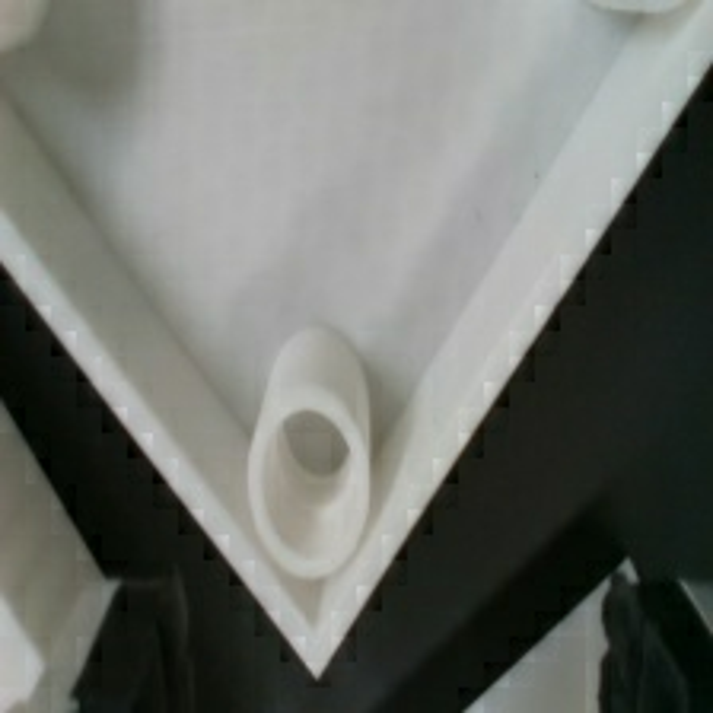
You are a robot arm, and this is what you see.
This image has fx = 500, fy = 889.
The point at [635, 323] sits 146 mm from the camera.
The actual distance between the point at [135, 536] and the white panel seen at [288, 224] is close to 79 mm.
The Euclidean distance from the point at [272, 262] to the point at [205, 361] measures 27 mm.
The distance separating the point at [370, 55] and the point at [405, 635] is roughly 105 mm.
Relative to the camera, the white panel seen at [288, 224] sits at a depth of 140 mm.
Seen from the camera, the point at [272, 262] lies at a depth of 142 mm.
